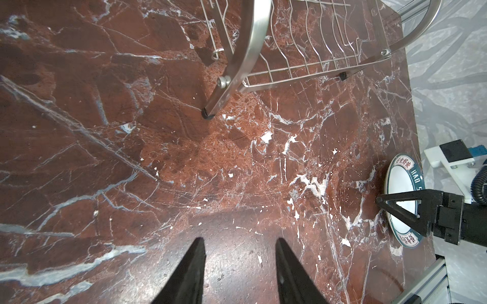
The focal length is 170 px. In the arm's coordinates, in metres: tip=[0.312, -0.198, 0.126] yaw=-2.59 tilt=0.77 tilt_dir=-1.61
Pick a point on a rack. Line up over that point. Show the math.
Rack: pixel (330, 57)
Where the gripper would land: (192, 213)
Gap right in the image ≈ 0.264 m
Gap up in the image ≈ 0.263 m
Image right, in the arm's axes = (cos(yaw), sin(yaw)) = (cos(-2.59), sin(-2.59)) = (-0.852, -0.524)
Image up, in the arm's axes = (-sin(yaw), cos(yaw)) = (0.524, -0.852)
Move = gap right * image right + gap up * image up = 0.264 * (-0.852, -0.524) + 0.263 * (0.524, -0.852) = (-0.087, -0.362) m
New position = tip + move = (0.312, -0.198) + (-0.087, -0.362) = (0.225, -0.560) m
Length of the move = sqrt((-0.087)^2 + (-0.362)^2) = 0.372 m
Already lined up (within 0.02 m)? 0.372 >= 0.02, so no
